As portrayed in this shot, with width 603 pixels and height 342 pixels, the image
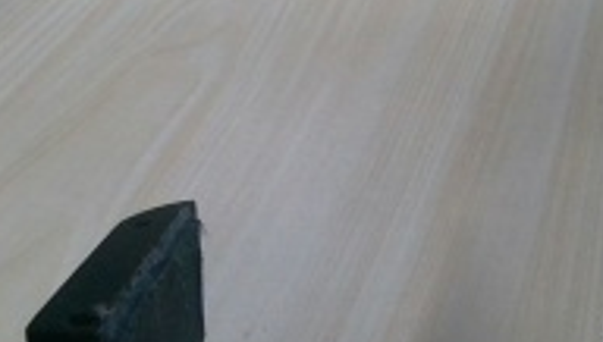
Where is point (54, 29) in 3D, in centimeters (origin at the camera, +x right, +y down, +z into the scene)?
(-9.4, -5.4, 27.0)

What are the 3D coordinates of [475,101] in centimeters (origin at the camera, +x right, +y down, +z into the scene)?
(6.0, -2.4, 23.2)

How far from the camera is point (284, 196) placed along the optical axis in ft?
0.69

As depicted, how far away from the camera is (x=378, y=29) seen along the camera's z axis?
0.854 feet

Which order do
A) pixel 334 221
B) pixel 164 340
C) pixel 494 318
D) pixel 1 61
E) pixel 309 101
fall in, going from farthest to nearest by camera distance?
pixel 1 61, pixel 309 101, pixel 334 221, pixel 494 318, pixel 164 340

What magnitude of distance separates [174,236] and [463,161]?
0.14 m

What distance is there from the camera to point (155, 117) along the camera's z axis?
0.23 metres

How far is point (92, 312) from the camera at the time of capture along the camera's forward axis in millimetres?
73

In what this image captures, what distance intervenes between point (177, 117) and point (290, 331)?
91 millimetres

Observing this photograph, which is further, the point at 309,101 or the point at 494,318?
the point at 309,101

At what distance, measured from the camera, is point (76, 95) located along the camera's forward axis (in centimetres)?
24.5

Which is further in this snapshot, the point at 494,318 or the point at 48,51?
the point at 48,51

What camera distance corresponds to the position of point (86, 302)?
0.07 m

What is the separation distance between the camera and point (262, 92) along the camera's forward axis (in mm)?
241

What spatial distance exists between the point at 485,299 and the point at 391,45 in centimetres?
11.0

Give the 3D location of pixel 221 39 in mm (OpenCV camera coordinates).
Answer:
(-29, -49, 261)

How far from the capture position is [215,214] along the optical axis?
206 mm

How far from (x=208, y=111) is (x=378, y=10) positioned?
81mm

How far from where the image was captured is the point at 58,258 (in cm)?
19.9

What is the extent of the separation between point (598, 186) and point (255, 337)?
11.3 cm

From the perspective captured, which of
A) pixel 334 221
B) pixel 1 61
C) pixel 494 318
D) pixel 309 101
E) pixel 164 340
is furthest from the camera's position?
pixel 1 61

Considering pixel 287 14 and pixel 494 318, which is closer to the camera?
pixel 494 318

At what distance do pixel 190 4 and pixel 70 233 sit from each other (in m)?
0.11
